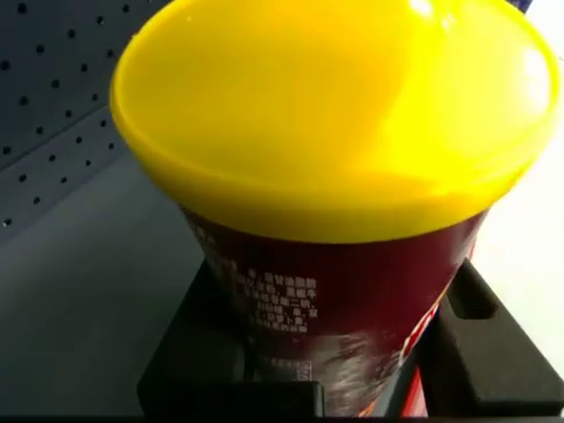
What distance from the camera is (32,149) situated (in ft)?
0.943

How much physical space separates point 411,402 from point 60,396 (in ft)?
0.690

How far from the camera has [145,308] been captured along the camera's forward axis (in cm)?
26.8

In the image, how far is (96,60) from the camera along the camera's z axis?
1.001 feet

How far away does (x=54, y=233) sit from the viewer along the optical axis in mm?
304

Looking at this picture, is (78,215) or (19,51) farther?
(78,215)

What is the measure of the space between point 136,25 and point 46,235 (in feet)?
0.595

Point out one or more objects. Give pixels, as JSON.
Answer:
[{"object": "maroon can", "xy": [335, 106]}]

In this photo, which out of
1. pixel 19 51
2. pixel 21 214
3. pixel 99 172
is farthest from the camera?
pixel 99 172

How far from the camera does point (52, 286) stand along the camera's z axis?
0.276 metres

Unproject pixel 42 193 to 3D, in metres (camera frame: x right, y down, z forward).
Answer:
(-0.185, -0.014, 0.308)

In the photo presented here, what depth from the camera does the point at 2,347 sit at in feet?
0.815

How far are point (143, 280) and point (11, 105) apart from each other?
0.472ft

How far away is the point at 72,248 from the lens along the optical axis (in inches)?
11.66

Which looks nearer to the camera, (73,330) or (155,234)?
(73,330)

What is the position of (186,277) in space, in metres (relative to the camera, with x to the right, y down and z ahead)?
(-0.069, 0.049, 0.284)

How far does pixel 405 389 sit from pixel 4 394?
0.240 meters

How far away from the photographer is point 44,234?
0.993 feet
